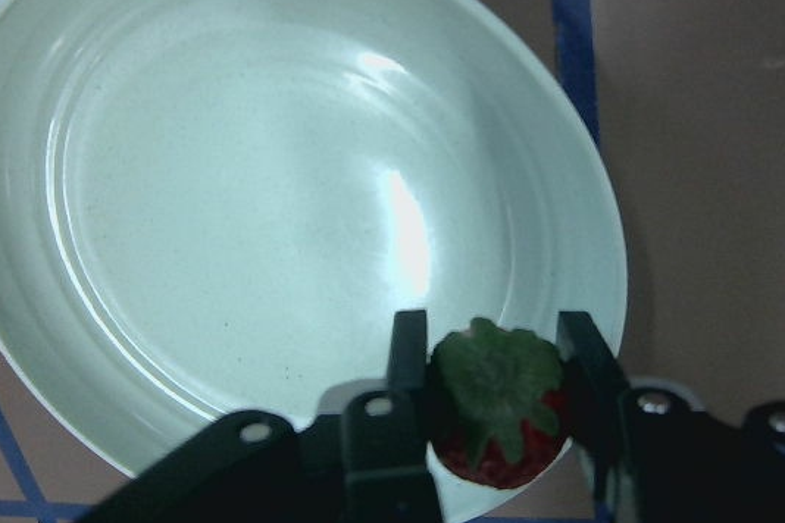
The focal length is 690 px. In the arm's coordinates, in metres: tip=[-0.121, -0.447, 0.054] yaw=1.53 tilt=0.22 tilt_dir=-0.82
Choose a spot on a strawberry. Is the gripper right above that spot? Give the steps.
Strawberry: at (497, 419)
Going straight down, the gripper lands at: (496, 355)
Offset right in the image ≈ 0.003 m
Offset up in the image ≈ 0.004 m
Image right, in the arm's axes = (cos(yaw), sin(yaw)) = (cos(1.53), sin(1.53)) = (0.041, 0.999)
Image up, in the arm's axes = (-sin(yaw), cos(yaw)) = (-0.999, 0.041)
Move = offset right · image right + offset up · image up = 0.003 · (0.041, 0.999) + 0.004 · (-0.999, 0.041) = (-0.004, 0.003) m
Target = tip + move = (-0.121, -0.447) + (-0.004, 0.003) = (-0.125, -0.444) m
Length of the move = √((-0.004)² + 0.003²) = 0.005 m
Lined up (within 0.02 m)? 0.005 < 0.02, so yes
